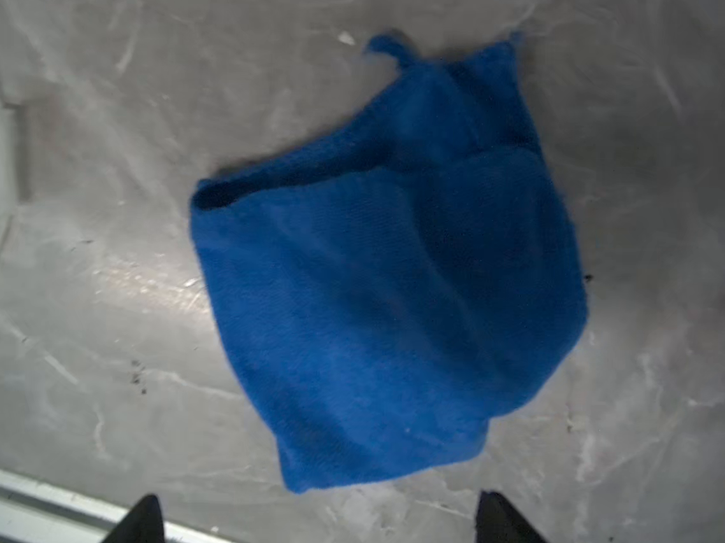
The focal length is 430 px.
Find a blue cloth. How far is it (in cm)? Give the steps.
Location: (406, 335)
Opposite edges: (215, 315), (562, 202)
Size in the image = sqrt((562 - 215)^2 + (315 - 202)^2) = 365 px
True size ≈ 13.8 cm
Depth = focal length * true size / size in the image = 430 * 13.8 / 365 = 16.3 cm
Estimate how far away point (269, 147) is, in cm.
17.6
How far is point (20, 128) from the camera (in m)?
0.184
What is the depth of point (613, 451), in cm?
19.5
